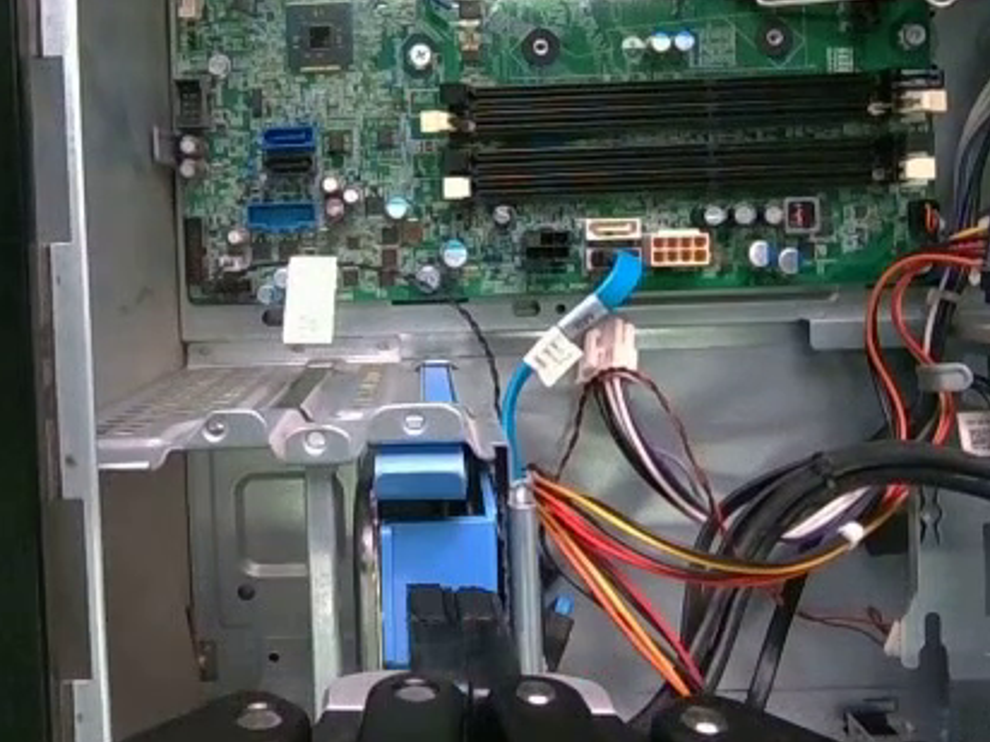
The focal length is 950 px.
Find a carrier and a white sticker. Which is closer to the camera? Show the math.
Carrier: at (419, 500), depth ≈ 17.2 cm
White sticker: at (306, 301), depth ≈ 25.2 cm
Depths: 17.2 < 25.2
Closer: carrier
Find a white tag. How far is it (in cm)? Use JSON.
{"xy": [551, 358], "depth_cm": 26.2}
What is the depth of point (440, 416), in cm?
17.0
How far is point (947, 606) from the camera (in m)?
0.26
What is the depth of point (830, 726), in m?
0.32
